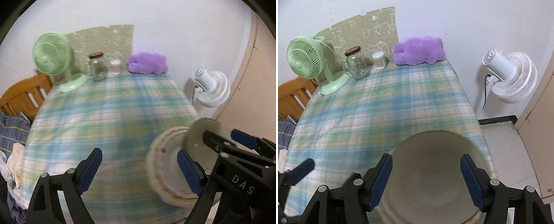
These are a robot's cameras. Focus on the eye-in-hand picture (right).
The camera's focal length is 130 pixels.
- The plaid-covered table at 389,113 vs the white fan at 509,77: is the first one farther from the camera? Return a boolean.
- False
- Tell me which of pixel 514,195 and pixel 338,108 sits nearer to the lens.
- Pixel 514,195
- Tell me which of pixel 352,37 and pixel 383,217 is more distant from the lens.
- Pixel 352,37
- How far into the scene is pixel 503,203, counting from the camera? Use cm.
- 4.6 cm
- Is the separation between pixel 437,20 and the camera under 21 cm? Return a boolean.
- False
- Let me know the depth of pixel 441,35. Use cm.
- 54.2 cm
